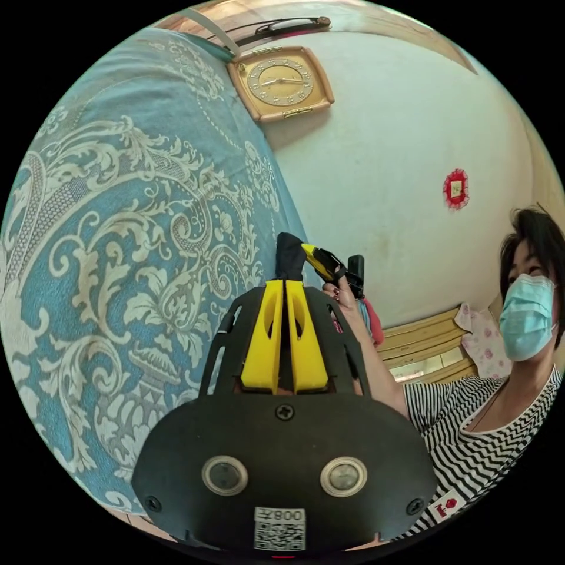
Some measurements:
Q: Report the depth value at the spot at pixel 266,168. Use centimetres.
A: Approximately 47.5 centimetres
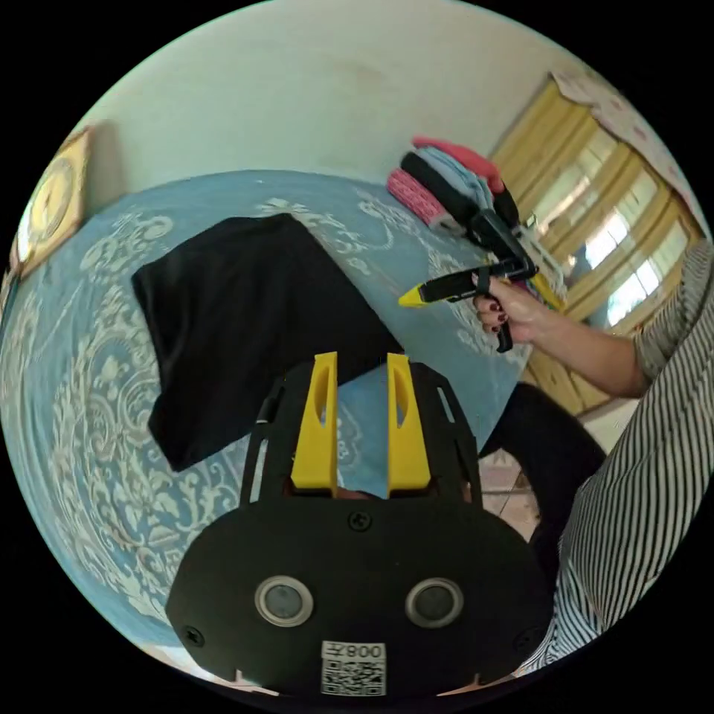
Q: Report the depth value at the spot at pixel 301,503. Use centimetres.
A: Approximately 5.0 centimetres
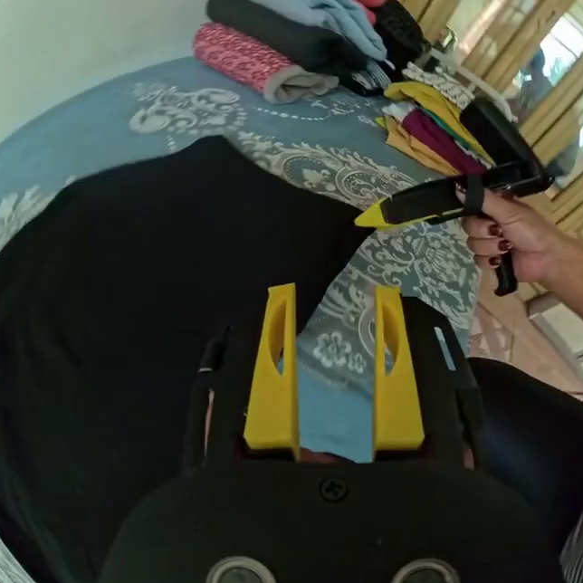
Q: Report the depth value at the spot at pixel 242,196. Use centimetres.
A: Approximately 31.8 centimetres
